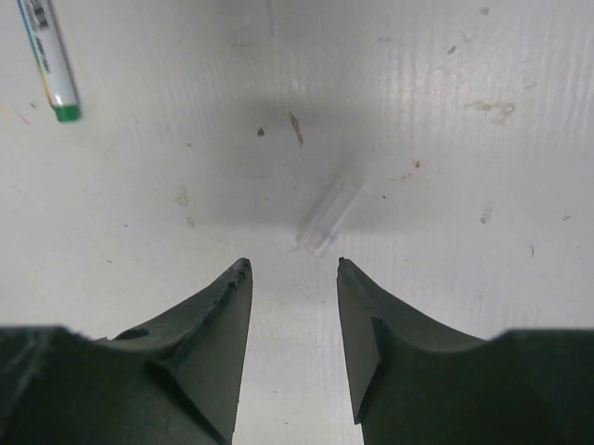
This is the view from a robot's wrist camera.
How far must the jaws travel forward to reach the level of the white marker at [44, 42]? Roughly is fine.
approximately 7 centimetres
